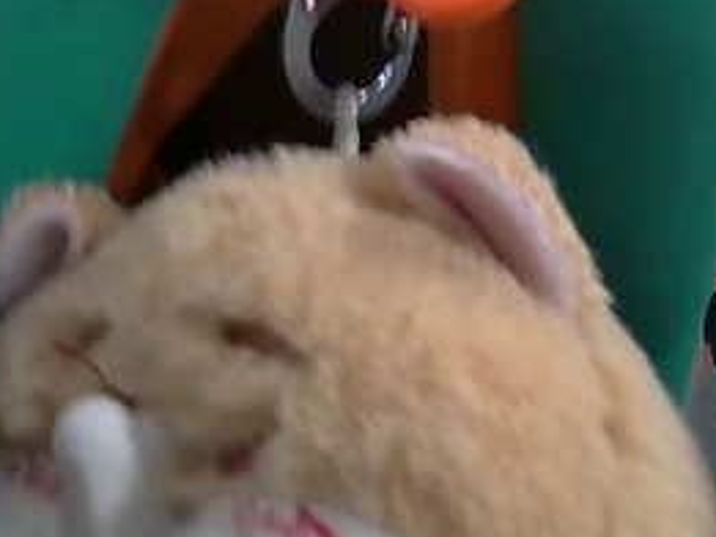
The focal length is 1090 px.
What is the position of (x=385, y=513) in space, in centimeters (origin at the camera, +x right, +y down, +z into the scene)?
(0.2, 1.5, 6.8)

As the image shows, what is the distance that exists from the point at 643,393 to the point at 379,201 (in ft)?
0.08

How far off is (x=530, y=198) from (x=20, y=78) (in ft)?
0.15

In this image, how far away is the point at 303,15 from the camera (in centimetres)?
10.1

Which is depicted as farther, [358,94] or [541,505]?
[358,94]

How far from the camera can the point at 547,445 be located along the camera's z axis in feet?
0.23

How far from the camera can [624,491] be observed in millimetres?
74

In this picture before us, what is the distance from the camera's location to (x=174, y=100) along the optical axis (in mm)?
105

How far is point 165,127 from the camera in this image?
106 millimetres

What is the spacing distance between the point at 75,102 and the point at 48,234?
1.3cm

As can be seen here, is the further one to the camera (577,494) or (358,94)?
(358,94)

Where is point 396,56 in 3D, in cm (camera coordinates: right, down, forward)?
(0.3, -2.0, 10.3)

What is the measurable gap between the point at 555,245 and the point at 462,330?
0.01 m

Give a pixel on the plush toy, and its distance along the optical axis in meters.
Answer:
(303, 524), 0.070 meters

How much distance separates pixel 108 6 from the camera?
3.78 inches

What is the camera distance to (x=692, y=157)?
105 millimetres

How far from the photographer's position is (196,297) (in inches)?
3.19
